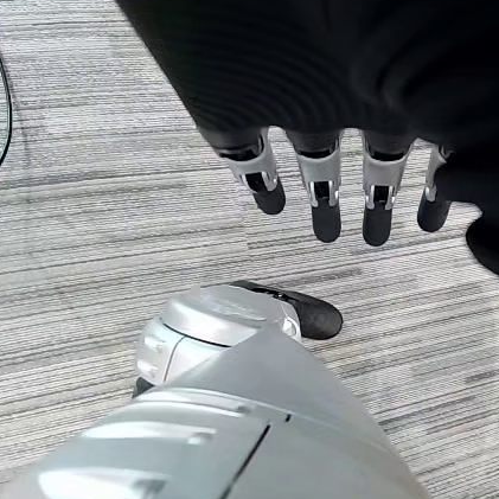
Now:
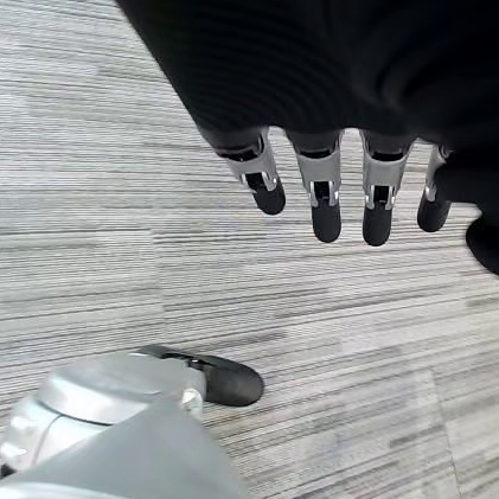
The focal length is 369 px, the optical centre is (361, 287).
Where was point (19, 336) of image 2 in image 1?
[127, 272]
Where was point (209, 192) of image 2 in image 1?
hidden
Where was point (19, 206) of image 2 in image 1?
[114, 150]
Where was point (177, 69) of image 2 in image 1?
on the gripper
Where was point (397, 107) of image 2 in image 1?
on the gripper
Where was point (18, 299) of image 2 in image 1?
[124, 238]
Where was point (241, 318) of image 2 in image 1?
[318, 255]
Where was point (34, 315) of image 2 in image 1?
[139, 253]
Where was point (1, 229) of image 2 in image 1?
[102, 172]
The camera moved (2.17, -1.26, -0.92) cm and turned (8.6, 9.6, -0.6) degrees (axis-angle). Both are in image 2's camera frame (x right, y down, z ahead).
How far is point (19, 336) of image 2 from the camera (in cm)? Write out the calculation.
In image 1: (127, 272)
Lens distortion: small
Without the rotation = (127, 272) rotated by (-8.6, -9.6, 0.6) degrees = (27, 326)
Shift in y = 326 - 336 = -10 px
Pixels from centre = 326 - 287 = 39 px
Depth = (focal length · move down - pixels from centre · move ahead) / shift = (369 · (-1.26) - 39 · (-0.92)) / (-10) = (-464.94 - (-35.88)) / (-10) = -429.06 / (-10) = 42.9 cm
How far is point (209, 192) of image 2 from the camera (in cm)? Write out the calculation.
In image 1: hidden, so can't triangulate
Depth ≈ 55.2 cm
